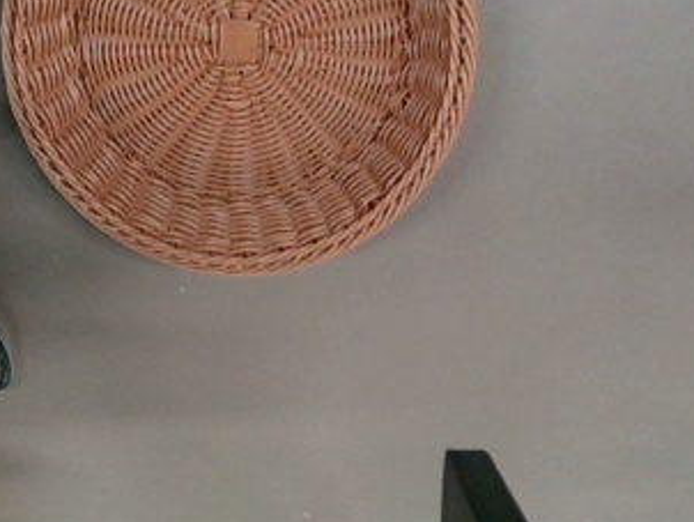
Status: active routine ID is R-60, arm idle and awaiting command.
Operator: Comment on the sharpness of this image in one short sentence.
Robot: The image is slightly soft, with little fine detail.
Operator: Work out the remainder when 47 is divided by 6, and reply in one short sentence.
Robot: The remainder is 5.
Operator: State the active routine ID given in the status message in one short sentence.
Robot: The active routine ID is R-60.
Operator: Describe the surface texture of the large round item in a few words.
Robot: Woven, radiating wicker strands
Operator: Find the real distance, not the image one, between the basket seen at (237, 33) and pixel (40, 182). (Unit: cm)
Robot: I get 18.0 cm.
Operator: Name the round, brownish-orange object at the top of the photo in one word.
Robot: Basket
